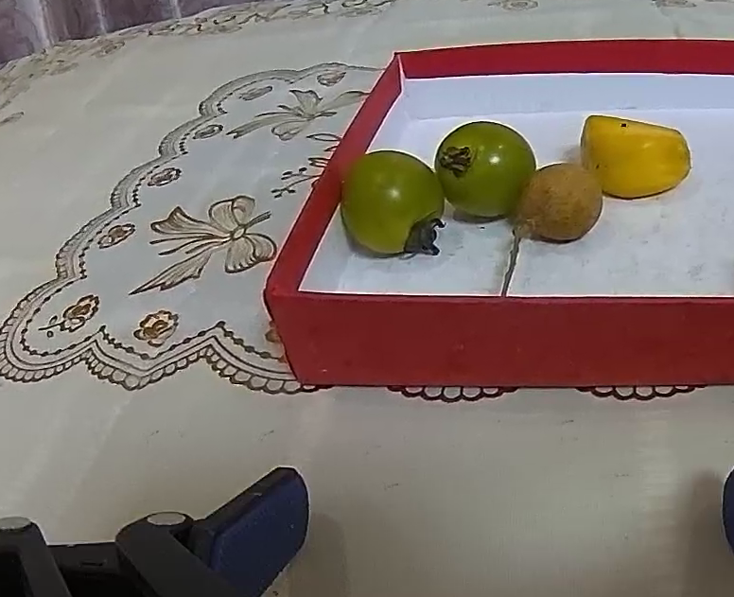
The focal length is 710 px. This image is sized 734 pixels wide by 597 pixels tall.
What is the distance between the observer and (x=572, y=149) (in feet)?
0.936

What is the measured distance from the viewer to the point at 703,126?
0.285 m

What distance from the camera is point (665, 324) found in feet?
0.521

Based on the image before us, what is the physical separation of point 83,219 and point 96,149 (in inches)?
3.68

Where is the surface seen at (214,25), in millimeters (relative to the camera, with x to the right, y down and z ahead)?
(-144, -238, 589)

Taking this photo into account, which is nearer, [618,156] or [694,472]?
[694,472]

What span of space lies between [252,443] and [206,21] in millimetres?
522

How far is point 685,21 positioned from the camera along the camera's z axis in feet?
1.364

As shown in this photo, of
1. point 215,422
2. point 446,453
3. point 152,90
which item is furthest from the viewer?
point 152,90

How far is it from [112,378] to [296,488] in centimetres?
11.3

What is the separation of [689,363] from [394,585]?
91mm

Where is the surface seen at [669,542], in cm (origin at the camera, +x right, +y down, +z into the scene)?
(6.5, 5.5, 14.0)

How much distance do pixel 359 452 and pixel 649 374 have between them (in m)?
0.078

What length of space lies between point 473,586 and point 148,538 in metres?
0.078

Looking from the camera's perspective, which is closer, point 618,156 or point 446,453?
point 446,453

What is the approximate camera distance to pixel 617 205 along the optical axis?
24.5 centimetres

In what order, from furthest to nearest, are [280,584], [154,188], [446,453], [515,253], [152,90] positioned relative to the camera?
[152,90]
[154,188]
[515,253]
[446,453]
[280,584]

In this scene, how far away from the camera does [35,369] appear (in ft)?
0.786

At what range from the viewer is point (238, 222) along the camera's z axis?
290 millimetres

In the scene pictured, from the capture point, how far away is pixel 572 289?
8.40 inches

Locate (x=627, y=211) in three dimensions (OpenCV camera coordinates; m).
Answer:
(0.093, -0.032, 0.241)

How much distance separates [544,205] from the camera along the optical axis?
0.733ft

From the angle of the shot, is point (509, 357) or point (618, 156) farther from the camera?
point (618, 156)
